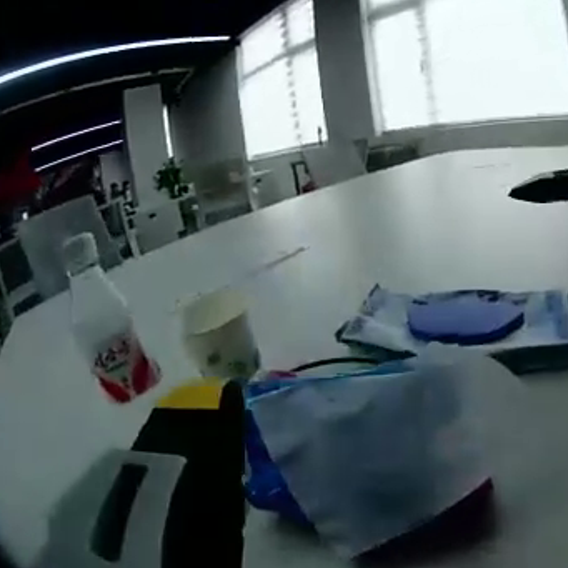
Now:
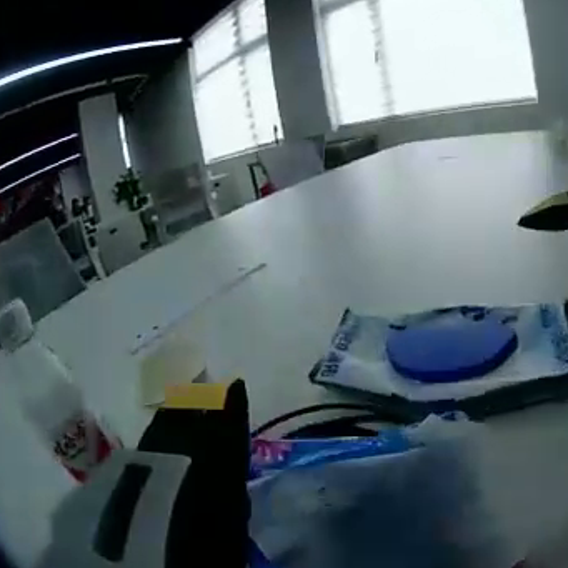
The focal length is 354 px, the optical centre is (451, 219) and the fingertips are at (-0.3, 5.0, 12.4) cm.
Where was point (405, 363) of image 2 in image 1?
[422, 328]
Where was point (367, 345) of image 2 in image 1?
[390, 314]
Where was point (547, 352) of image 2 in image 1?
[548, 328]
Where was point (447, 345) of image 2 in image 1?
[460, 317]
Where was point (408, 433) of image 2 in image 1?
[413, 359]
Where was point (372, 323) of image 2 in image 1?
[397, 299]
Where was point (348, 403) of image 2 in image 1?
[366, 358]
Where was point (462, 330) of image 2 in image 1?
[476, 308]
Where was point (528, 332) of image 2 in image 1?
[534, 312]
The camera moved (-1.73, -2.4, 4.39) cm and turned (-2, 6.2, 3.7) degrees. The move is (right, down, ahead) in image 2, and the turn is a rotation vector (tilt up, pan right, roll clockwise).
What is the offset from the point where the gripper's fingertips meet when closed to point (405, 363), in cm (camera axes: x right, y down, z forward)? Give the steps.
In image 1: (422, 328)
Lens distortion: too large to triangulate
Estimated depth ≈ 26.5 cm
Right of the camera ≈ -3.7 cm
Down from the camera ≈ 11.5 cm
From the fingertips = (right, down, depth) - fingertips = (-3.7, 11.5, 26.5) - (-0.3, 5.0, 12.4) = (-3.4, 6.5, 14.1) cm
Is that point where the fingertips would close? no
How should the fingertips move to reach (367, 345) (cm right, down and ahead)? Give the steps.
In image 1: (390, 314)
Lens distortion: too large to triangulate
Estimated depth ≈ 29.7 cm
Right of the camera ≈ -7.6 cm
Down from the camera ≈ 11.3 cm
From the fingertips = (right, down, depth) - fingertips = (-7.6, 11.3, 29.7) - (-0.3, 5.0, 12.4) = (-7.3, 6.3, 17.3) cm
Is that point where the fingertips would close? no
